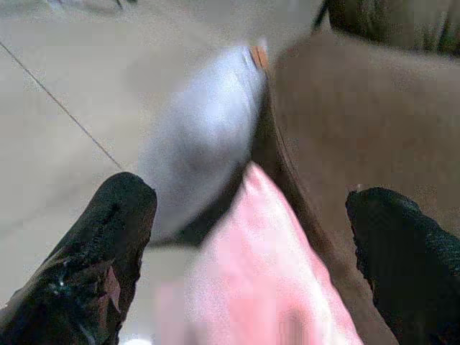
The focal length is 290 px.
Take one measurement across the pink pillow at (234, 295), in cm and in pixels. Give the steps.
True size ~ 14.6 cm
Edge pixels: (192, 320), (314, 251)
Size in pixels = sqrt((314 - 192)**2 + (320 - 251)**2) = 140 px
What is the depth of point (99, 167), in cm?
66.0
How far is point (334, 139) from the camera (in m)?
0.298
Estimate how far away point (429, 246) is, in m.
0.067
